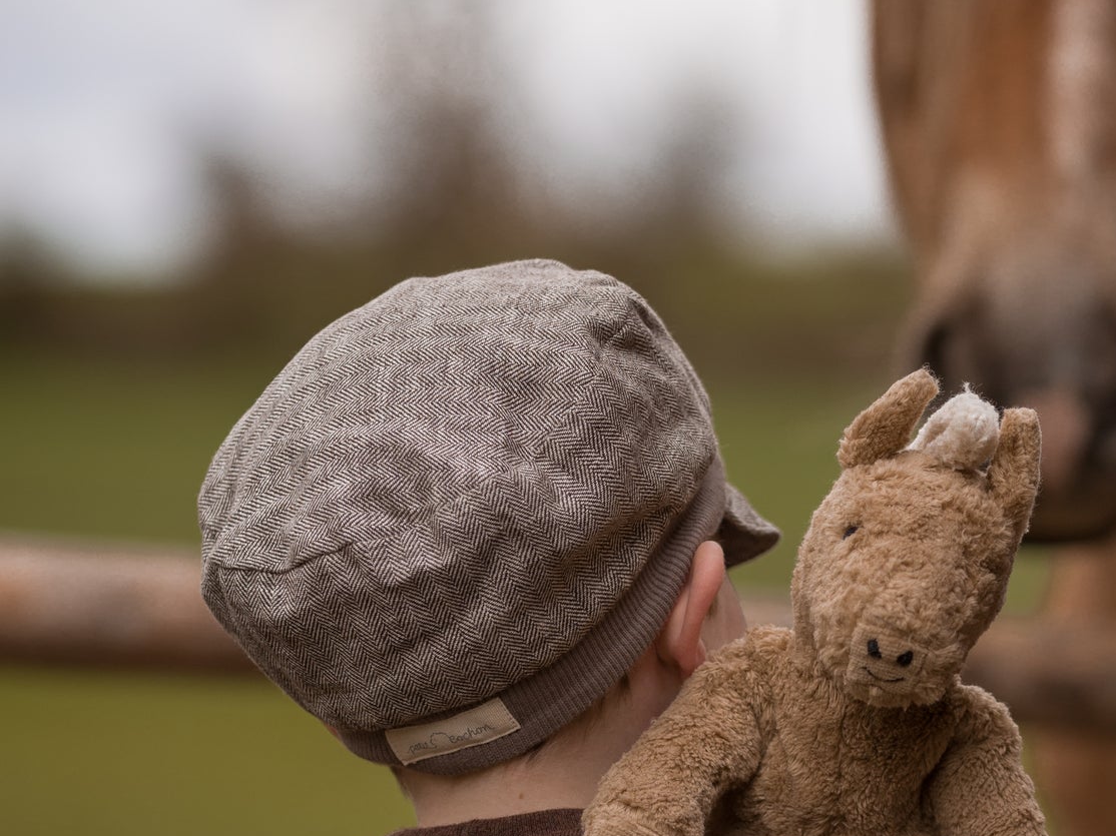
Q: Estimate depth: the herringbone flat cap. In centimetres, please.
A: 99.4
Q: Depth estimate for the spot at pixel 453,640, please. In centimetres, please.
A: 100.3
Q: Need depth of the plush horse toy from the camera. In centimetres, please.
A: 100.4
